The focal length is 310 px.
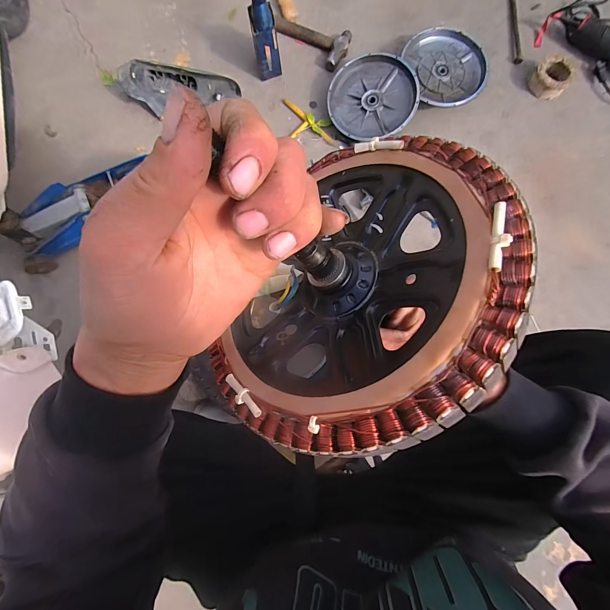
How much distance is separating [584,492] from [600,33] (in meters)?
1.085

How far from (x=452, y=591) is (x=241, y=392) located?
0.738 ft

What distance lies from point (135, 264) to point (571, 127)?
1.103m

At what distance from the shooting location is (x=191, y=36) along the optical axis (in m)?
0.857

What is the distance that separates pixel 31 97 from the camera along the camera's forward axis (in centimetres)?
83.2

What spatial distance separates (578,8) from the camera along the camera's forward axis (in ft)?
2.568

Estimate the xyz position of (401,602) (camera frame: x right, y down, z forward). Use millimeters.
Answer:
(73, 225, 233)

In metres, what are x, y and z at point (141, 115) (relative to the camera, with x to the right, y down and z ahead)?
(-0.448, -0.516, 0.841)

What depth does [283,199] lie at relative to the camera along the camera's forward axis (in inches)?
4.94

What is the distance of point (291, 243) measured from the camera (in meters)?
0.144

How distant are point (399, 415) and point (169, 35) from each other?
1156 millimetres

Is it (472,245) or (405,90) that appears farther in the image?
(405,90)

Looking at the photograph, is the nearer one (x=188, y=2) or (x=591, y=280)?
(x=591, y=280)

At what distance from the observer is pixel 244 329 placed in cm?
21.7

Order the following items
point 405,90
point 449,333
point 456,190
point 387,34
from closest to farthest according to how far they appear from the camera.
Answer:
point 449,333 < point 456,190 < point 405,90 < point 387,34

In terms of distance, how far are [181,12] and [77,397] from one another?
1.119m

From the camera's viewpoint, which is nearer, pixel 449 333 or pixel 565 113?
pixel 449 333

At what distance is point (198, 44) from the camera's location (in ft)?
2.805

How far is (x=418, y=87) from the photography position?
0.740 meters

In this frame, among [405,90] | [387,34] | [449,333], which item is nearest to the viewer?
[449,333]

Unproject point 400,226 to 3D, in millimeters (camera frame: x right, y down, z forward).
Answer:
(59, -49, 191)

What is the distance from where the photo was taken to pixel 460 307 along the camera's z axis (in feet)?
0.452

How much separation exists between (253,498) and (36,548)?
0.213 m
